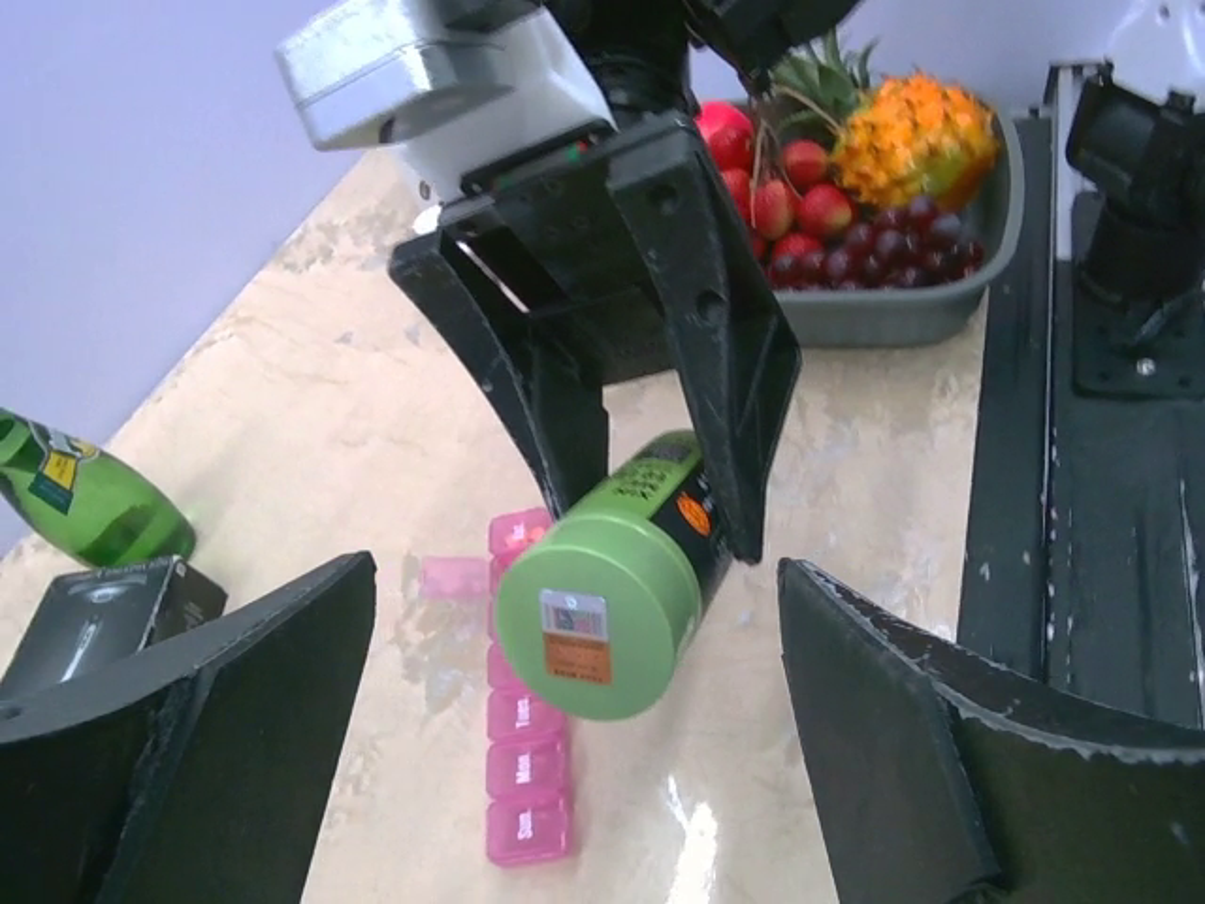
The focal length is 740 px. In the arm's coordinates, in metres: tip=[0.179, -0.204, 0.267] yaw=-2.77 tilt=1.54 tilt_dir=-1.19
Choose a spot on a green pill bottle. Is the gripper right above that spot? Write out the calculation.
Green pill bottle: pixel (599, 607)
Spot straight below the gripper: (621, 655)
Gap right in the image ≈ -0.002 m
Gap up in the image ≈ 0.008 m
Image right, in the arm's axes = (cos(yaw), sin(yaw)) = (cos(-2.77), sin(-2.77)) = (-0.932, -0.363)
Image up, in the arm's axes = (-sin(yaw), cos(yaw)) = (0.363, -0.932)
Move = gap right × image right + gap up × image up = -0.002 × (-0.932, -0.363) + 0.008 × (0.363, -0.932) = (0.005, -0.007) m
Target = tip + move = (0.179, -0.204) + (0.005, -0.007) = (0.184, -0.211) m
Length of the move = √(0.005² + (-0.007)²) = 0.009 m
Lined up (within 0.02 m)? 0.009 < 0.02, so yes
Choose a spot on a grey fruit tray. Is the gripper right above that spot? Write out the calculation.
Grey fruit tray: pixel (872, 319)
Spot straight below the gripper: (621, 655)
Gap right in the image ≈ 0.124 m
Gap up in the image ≈ 0.295 m
Image right, in the arm's axes = (cos(yaw), sin(yaw)) = (cos(-2.77), sin(-2.77)) = (-0.932, -0.363)
Image up, in the arm's axes = (-sin(yaw), cos(yaw)) = (0.363, -0.932)
Move = gap right × image right + gap up × image up = 0.124 × (-0.932, -0.363) + 0.295 × (0.363, -0.932) = (-0.008, -0.320) m
Target = tip + move = (0.179, -0.204) + (-0.008, -0.320) = (0.171, -0.524) m
Length of the move = √((-0.008)² + (-0.320)²) = 0.320 m
Lined up (within 0.02 m)? 0.320 ≥ 0.02, so no
